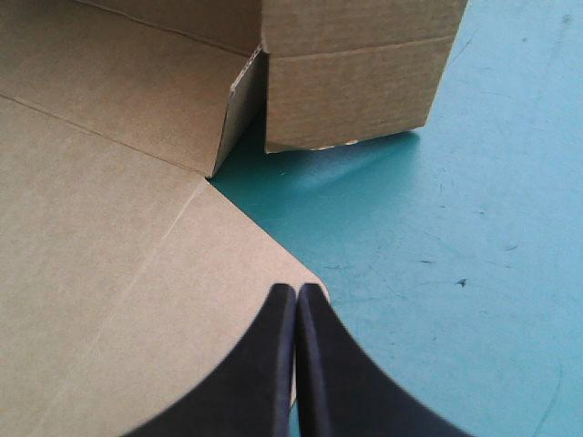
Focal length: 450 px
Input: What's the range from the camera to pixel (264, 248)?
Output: About 0.235 m.
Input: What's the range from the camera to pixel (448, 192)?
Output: About 0.249 m.
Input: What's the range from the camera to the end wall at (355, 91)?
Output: About 0.223 m.
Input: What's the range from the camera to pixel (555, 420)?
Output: About 0.193 m.
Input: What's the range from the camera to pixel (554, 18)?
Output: About 0.311 m.
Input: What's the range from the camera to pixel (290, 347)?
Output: About 0.090 m.
